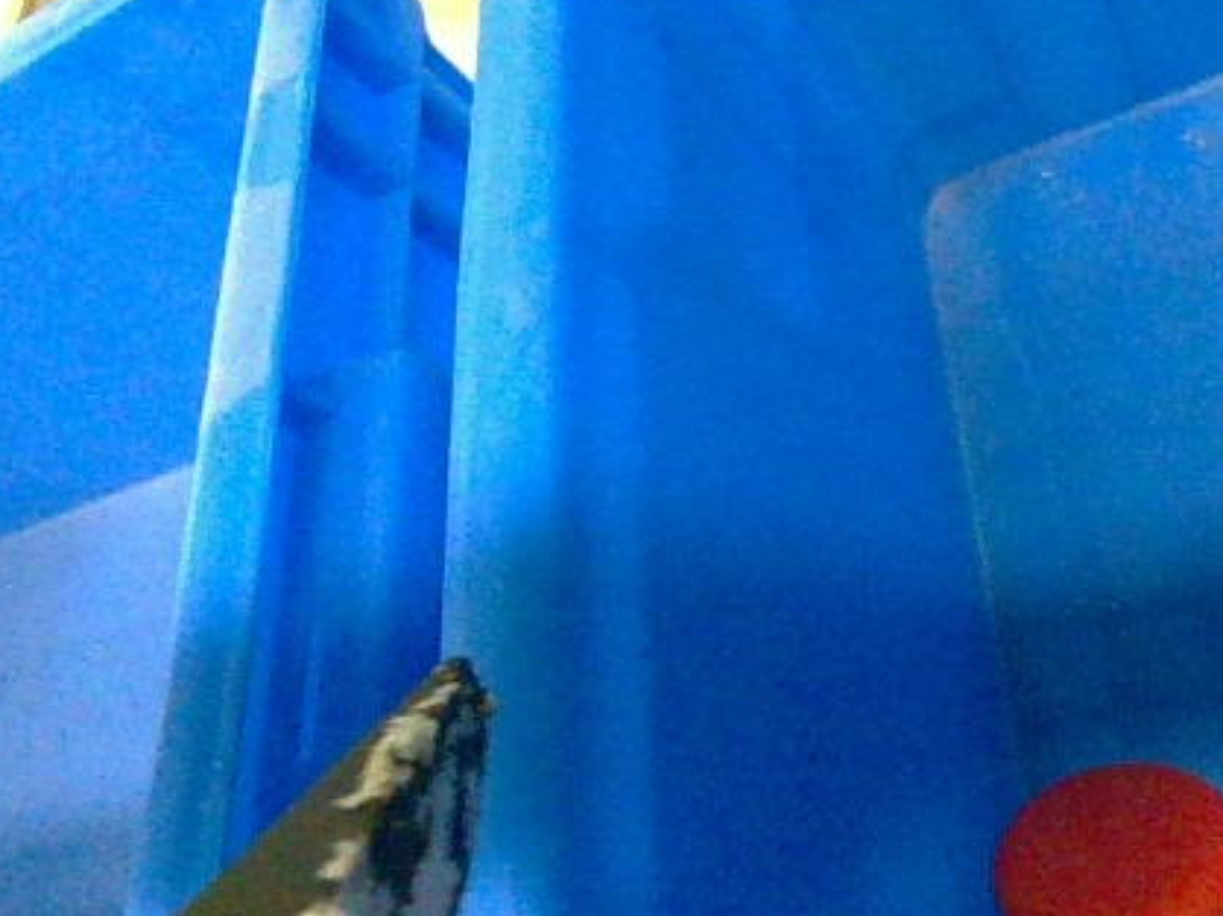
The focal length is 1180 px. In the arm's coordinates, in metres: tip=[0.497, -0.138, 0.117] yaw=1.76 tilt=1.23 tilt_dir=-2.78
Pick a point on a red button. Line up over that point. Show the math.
Red button: at (1127, 873)
Going straight down, the gripper lands at: (1055, 842)
Gap right in the image: about 0.008 m
Gap up in the image: about -0.005 m
Image right, in the arm's axes = (cos(yaw), sin(yaw)) = (cos(1.76), sin(1.76)) = (-0.188, 0.982)
Image up, in the arm's axes = (-sin(yaw), cos(yaw)) = (-0.982, -0.188)
Move = gap right * image right + gap up * image up = 0.008 * (-0.188, 0.982) + (-0.005) * (-0.982, -0.188) = (0.003, 0.009) m
New position = tip + move = (0.497, -0.138) + (0.003, 0.009) = (0.500, -0.129) m
Distance to move = sqrt(0.003^2 + 0.009^2) = 0.009 m
Already lined up (within 0.02 m)? 0.009 < 0.02, so yes
